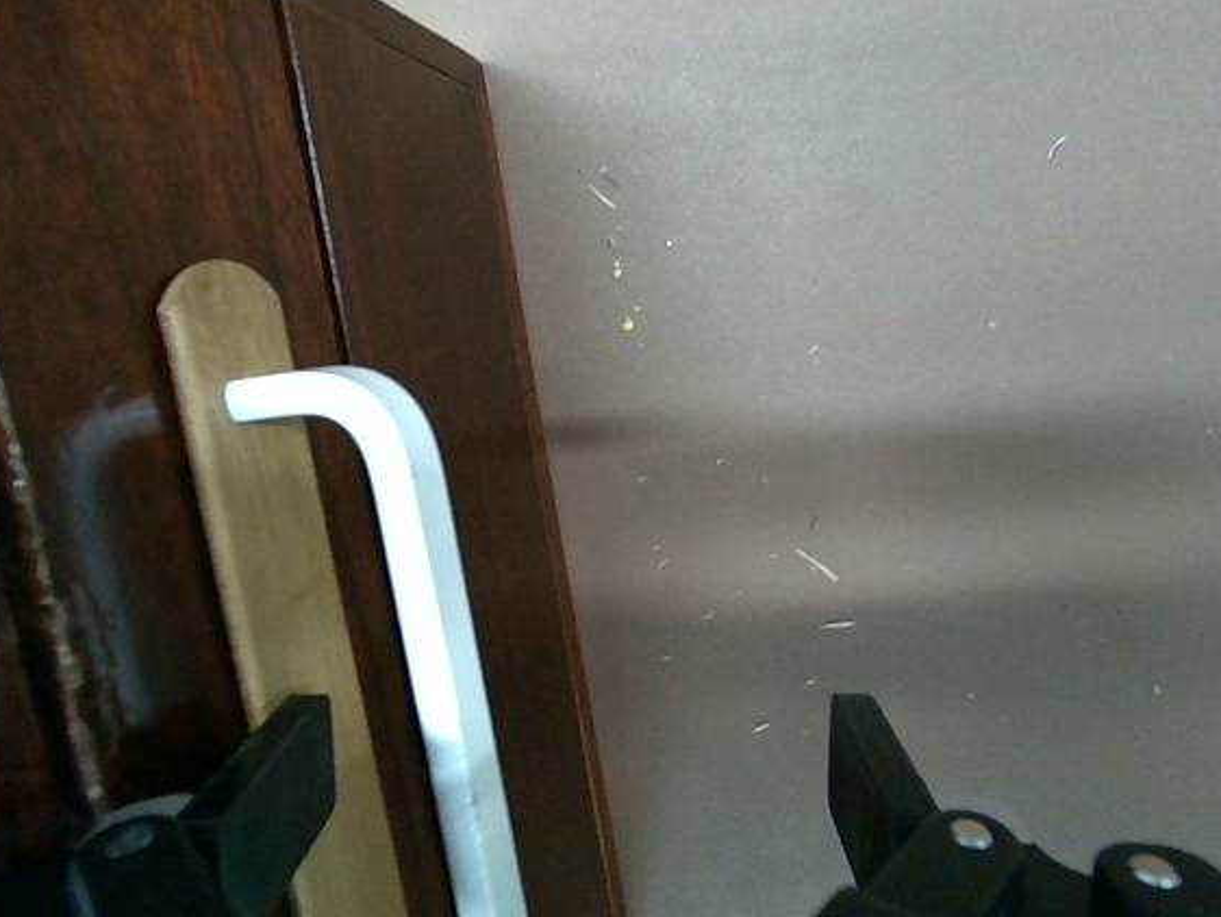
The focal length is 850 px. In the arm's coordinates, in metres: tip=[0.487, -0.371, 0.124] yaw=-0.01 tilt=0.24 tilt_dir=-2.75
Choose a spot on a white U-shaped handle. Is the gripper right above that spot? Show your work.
White U-shaped handle: pixel (385, 422)
Spot straight below the gripper: (691, 517)
Error right in the picture ≈ -0.027 m
Error up in the picture ≈ 0.063 m
Picture right, in the arm's axes = (cos(yaw), sin(yaw)) = (cos(-0.01), sin(-0.01)) = (1.000, -0.010)
Picture up, in the arm's axes = (-sin(yaw), cos(yaw)) = (0.010, 1.000)
Move = error right * picture right + error up * picture up = -0.027 * (1.000, -0.010) + 0.063 * (0.010, 1.000) = (-0.026, 0.063) m
New position = tip + move = (0.487, -0.371) + (-0.026, 0.063) = (0.461, -0.308) m
Distance to move = sqrt((-0.026)^2 + 0.063^2) = 0.068 m
Lined up (within 0.02 m)? 0.068 >= 0.02, so no
